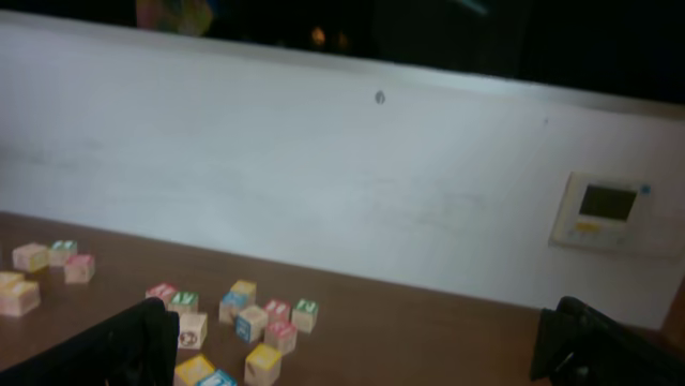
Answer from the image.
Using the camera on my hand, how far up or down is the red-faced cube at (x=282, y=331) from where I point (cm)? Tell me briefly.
Should be 27.1 centimeters down.

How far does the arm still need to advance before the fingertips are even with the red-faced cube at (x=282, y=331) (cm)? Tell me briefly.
25.4 centimeters from the fingertips.

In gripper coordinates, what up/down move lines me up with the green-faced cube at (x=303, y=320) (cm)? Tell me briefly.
Move 29.4 centimeters down.

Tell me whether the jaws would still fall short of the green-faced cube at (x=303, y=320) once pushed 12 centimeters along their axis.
Yes

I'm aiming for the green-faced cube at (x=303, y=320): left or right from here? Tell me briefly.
Left, I think.

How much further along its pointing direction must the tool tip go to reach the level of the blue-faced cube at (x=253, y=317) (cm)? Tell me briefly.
The blue-faced cube at (x=253, y=317) is 27.3 centimeters ahead.

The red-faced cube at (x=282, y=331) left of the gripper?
Yes

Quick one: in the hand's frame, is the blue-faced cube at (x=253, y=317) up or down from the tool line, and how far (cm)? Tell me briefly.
Move the gripper 26.7 centimeters down.

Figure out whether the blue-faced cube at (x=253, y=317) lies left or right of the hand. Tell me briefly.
Left, as far as I can tell.

